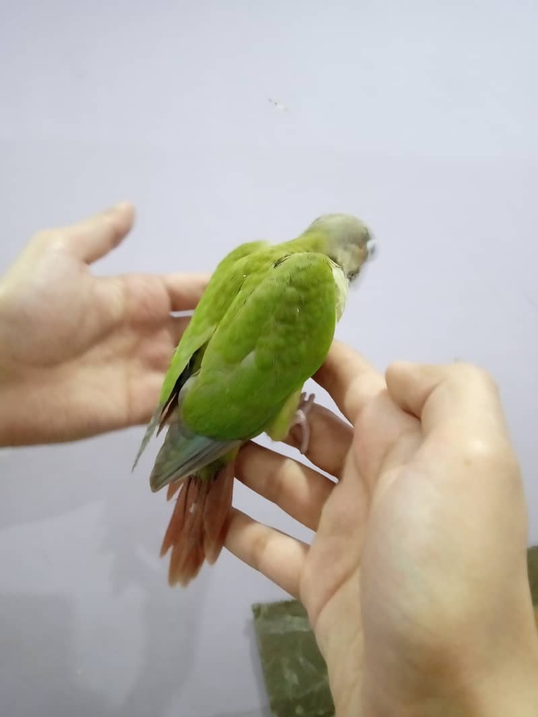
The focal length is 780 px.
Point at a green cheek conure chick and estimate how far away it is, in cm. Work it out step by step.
Position in the image: (247, 371)
Edges: (169, 580), (324, 216)
Size in pixels = √((324 − 169)² + (580 − 216)²) = 396 px
True size ≈ 20.0 cm
Distance from the camera = focal length × true size ÷ size in pixels = 780 × 20.0 ÷ 396 = 39.4 cm
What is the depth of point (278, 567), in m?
0.414
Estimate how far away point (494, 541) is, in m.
0.304
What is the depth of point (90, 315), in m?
0.455
